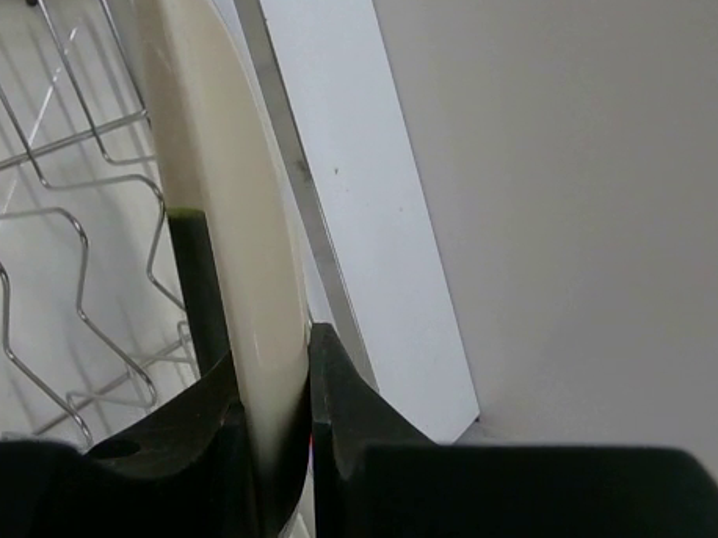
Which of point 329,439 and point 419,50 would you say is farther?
point 419,50

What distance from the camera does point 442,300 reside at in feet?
1.767

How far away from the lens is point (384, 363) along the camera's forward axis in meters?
0.495

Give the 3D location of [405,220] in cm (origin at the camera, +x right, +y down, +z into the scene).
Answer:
(3.6, -3.9, 49.5)

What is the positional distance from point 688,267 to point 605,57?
0.139 meters

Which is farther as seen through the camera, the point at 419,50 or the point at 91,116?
the point at 419,50

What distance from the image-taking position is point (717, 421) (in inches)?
17.00

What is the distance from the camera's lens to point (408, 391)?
519 mm

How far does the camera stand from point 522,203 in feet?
1.465

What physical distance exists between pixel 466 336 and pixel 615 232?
0.592ft

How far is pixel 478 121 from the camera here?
17.22 inches

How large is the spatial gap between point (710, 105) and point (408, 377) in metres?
0.292

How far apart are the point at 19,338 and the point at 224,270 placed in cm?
22.3

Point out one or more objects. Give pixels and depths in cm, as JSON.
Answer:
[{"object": "plate", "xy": [217, 185], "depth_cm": 10.0}, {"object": "zigzag dividers", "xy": [36, 212], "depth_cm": 27.2}]

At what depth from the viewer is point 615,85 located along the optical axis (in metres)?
0.366

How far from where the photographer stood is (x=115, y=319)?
12.01 inches

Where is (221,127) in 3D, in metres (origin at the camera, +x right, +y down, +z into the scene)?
(-0.023, -0.024, 0.103)

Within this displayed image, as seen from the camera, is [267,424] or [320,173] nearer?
[267,424]
